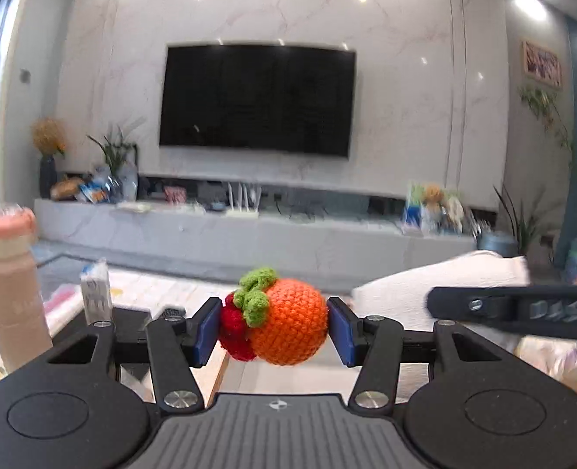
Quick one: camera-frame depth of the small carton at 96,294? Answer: I'd estimate 0.42 m.
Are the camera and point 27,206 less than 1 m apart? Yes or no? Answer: No
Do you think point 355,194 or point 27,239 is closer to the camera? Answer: Point 27,239 is closer.
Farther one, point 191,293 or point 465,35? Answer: Point 465,35, by depth.
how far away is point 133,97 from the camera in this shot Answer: I'd estimate 1.88 m.
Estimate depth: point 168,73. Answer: 1.75 m or so.
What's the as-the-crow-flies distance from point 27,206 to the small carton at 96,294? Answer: I'd say 2.30 m.
